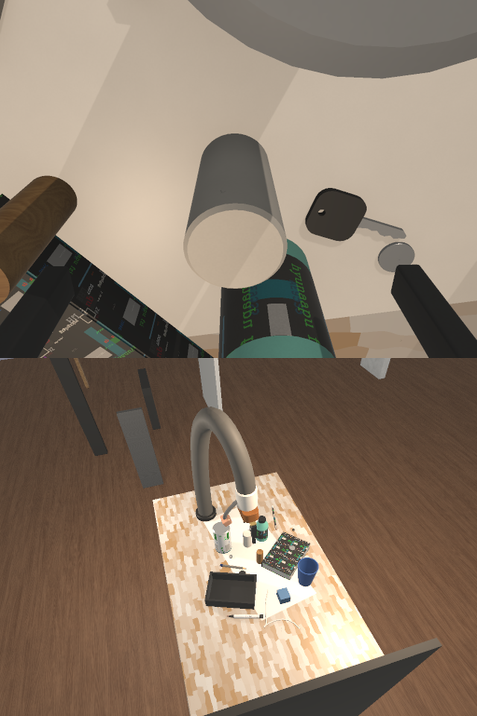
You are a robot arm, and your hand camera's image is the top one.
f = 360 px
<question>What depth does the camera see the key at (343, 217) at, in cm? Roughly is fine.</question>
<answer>19 cm.</answer>
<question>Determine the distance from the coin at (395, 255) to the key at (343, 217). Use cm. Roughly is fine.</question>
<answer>4 cm.</answer>
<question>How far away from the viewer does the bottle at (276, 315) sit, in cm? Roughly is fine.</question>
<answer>14 cm.</answer>
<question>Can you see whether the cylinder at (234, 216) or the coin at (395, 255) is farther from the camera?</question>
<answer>The coin.</answer>
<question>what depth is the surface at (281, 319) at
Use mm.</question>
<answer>142 mm.</answer>
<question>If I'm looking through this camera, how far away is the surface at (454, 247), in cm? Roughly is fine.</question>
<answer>20 cm.</answer>
